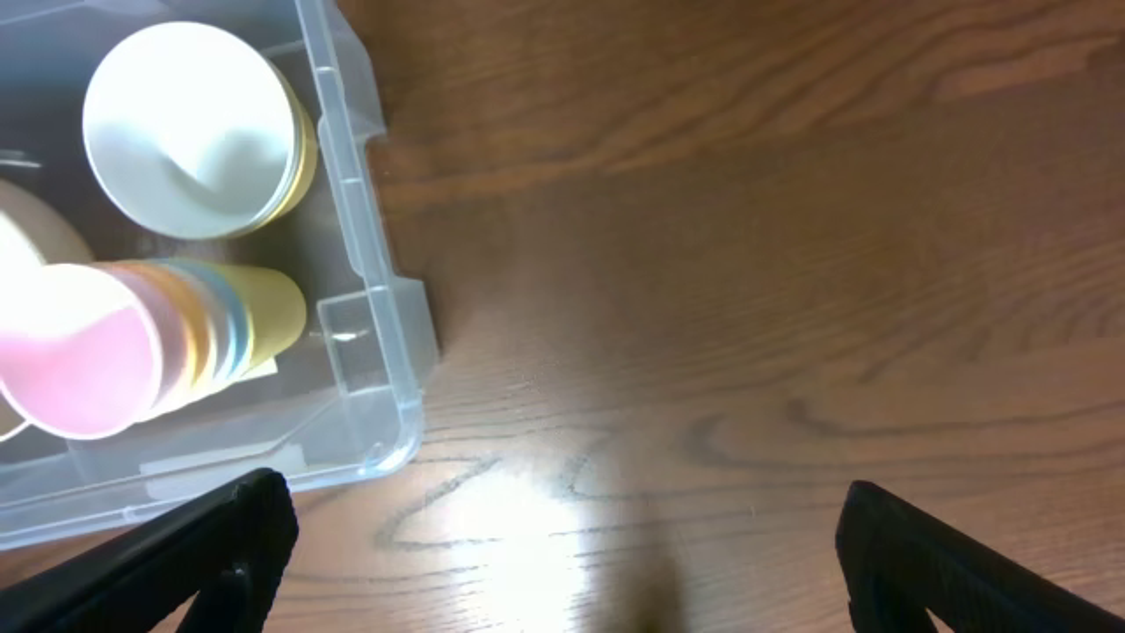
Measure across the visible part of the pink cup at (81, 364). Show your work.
Physical size ≈ 7.4 cm
Edge pixels: (81, 266), (81, 438)
Size in the image = 438 - 266 = 172 px
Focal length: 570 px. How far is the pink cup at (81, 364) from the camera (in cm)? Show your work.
Distance = focal length × physical size / size in the image = 570 × 7.4 / 172 = 24.5 cm
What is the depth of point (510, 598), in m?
0.42
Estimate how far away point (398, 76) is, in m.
0.38
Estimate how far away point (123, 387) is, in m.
0.25
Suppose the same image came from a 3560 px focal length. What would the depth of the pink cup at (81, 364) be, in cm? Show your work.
Distance = focal length × physical size / size in the image = 3560 × 7.4 / 172 = 153.2 cm
